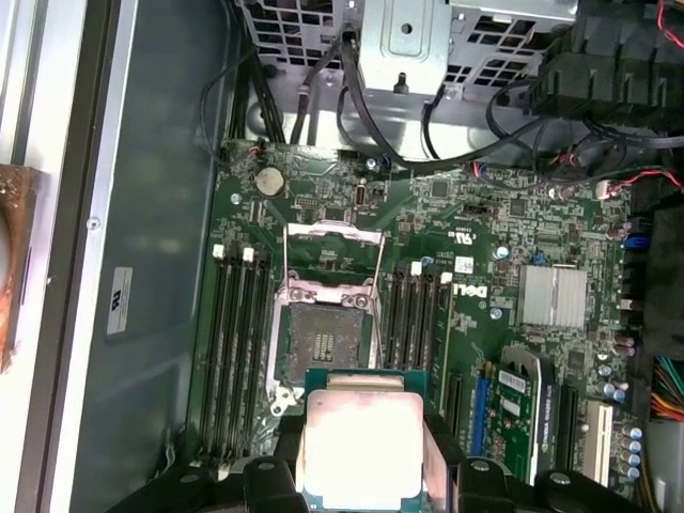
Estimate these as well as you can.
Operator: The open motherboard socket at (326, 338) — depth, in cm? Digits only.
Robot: 29.9
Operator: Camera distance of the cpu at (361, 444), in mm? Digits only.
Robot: 149
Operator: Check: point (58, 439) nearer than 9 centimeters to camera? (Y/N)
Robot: N.
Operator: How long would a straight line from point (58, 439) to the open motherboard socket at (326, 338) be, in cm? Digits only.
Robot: 17.6
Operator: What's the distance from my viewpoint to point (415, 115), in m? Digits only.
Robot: 0.325
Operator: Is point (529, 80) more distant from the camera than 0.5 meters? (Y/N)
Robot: N.
